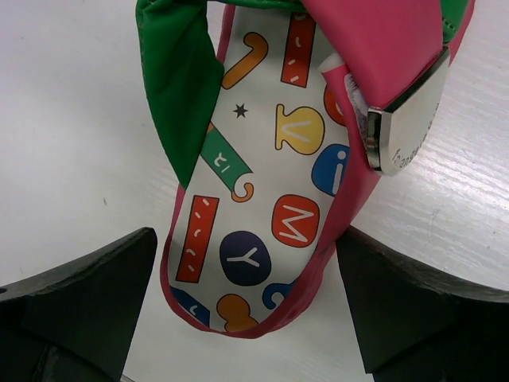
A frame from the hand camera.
Question: Determine whether the shiny silver metal plate at x=398, y=127 lies to the left or right of the gripper fingers in image coordinates.
Answer: Right.

Question: Answer farther or closer: relative to the camera, which way must the shiny silver metal plate at x=398, y=127 move to reach the flip-flop at x=266, y=138?
Answer: Farther.

Question: In this photo, with respect to the shiny silver metal plate at x=398, y=127, does the flip-flop at x=266, y=138 appear left or right?
Answer: Left.

